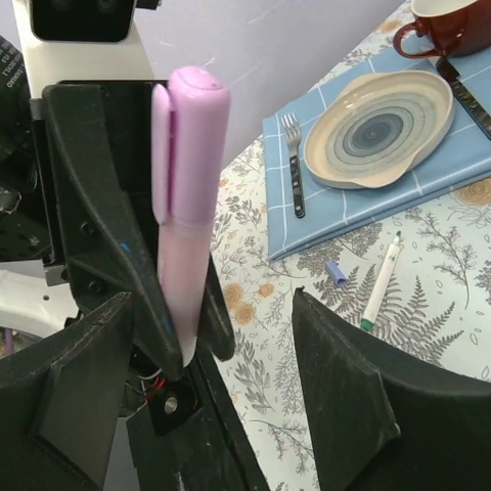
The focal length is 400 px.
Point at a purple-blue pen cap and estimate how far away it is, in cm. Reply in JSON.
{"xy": [199, 97], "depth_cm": 10.1}
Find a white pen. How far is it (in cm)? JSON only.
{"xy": [370, 314], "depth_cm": 38.5}
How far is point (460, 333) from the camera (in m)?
0.334
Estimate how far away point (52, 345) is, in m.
0.094
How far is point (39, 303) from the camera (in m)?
0.423
